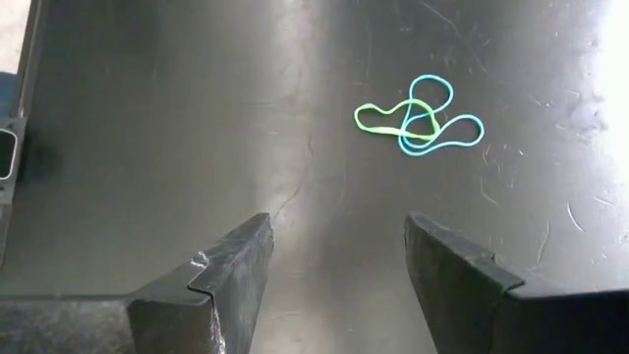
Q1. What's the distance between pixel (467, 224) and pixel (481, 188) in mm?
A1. approximately 34 millimetres

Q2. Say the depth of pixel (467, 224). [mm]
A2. approximately 271 millimetres

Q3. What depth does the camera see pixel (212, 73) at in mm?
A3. approximately 301 millimetres

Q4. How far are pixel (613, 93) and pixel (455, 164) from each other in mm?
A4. approximately 158 millimetres

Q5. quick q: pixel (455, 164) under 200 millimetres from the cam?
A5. no

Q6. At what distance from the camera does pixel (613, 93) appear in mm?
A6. approximately 282 millimetres

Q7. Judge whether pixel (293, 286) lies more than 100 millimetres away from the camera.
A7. yes

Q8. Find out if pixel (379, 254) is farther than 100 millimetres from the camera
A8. yes

